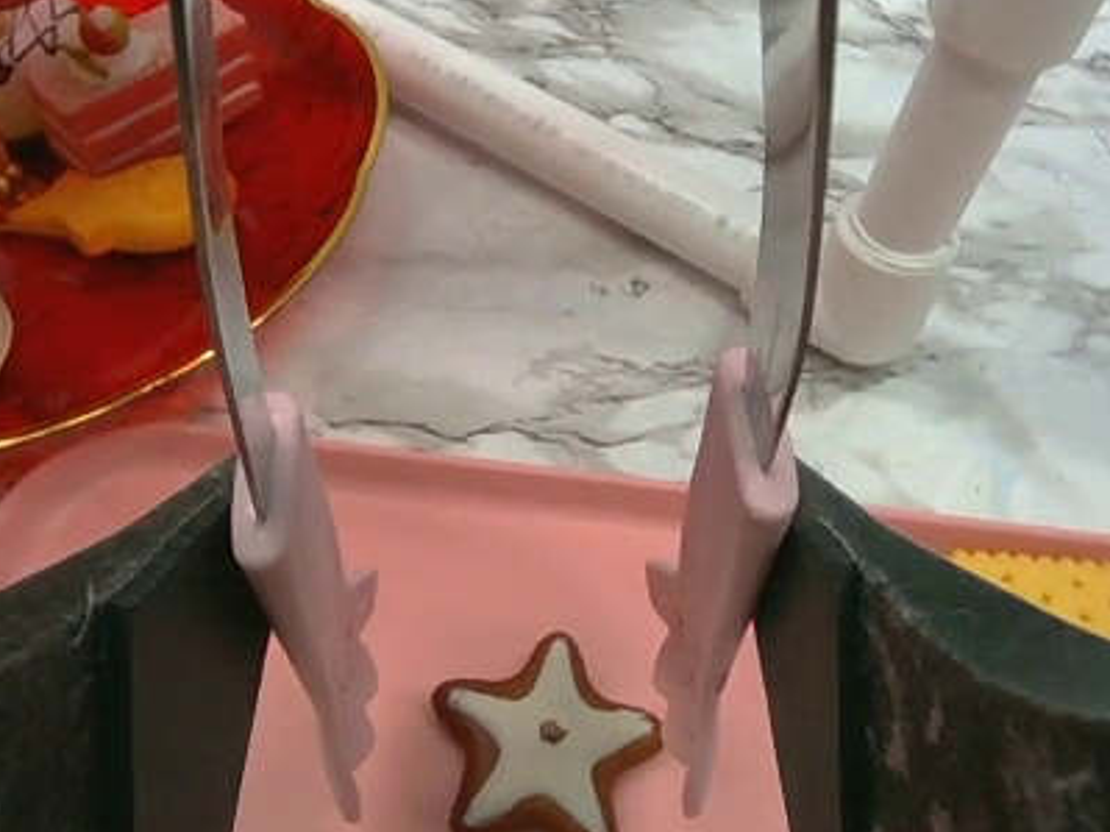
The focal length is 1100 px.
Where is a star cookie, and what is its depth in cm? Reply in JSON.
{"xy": [546, 744], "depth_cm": 23.5}
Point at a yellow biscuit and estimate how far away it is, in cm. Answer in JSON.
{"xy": [1086, 591], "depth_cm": 26.8}
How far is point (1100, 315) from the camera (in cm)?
34.5
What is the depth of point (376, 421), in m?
0.299
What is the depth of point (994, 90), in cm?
23.9
